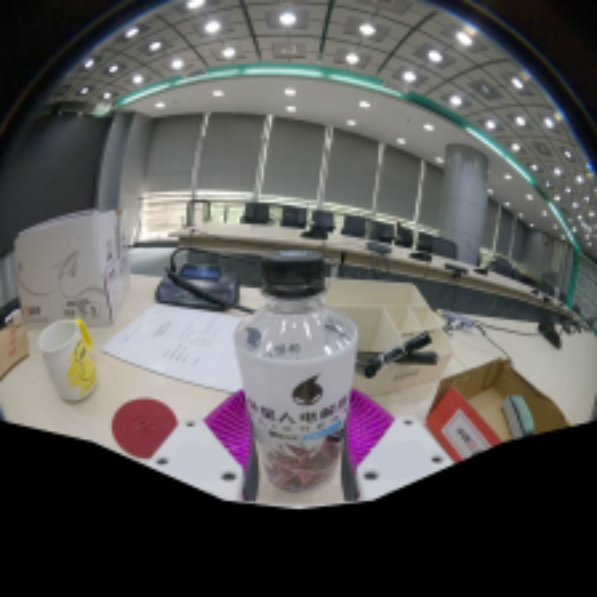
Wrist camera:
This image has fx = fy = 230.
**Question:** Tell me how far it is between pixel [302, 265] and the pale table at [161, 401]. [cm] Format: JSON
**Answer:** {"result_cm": 26.7}

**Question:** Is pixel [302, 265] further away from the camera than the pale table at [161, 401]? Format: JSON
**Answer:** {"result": false}

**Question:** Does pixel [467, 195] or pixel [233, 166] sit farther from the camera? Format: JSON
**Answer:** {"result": "pixel [233, 166]"}

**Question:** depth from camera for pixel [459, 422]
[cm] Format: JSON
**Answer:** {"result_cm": 19.5}

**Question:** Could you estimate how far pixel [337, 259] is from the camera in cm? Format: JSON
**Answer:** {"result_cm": 164.0}

